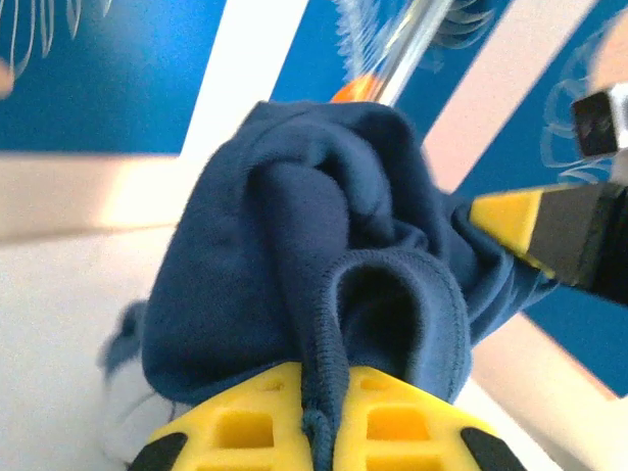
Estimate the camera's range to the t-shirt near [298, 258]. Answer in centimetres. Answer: About 11.5 cm
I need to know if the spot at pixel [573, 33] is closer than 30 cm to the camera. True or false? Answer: False
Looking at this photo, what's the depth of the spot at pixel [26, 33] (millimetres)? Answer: About 383 mm
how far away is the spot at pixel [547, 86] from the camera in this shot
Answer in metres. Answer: About 0.635 m
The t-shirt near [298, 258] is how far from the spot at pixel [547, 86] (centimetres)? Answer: About 68.9 cm
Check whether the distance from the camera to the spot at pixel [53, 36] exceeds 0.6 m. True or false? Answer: False
